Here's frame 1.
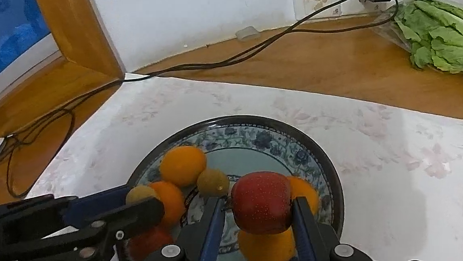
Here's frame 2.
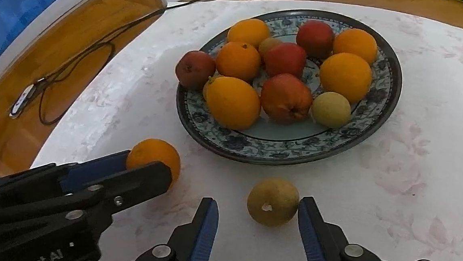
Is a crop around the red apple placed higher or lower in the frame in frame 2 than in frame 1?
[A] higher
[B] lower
A
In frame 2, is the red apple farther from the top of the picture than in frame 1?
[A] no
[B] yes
A
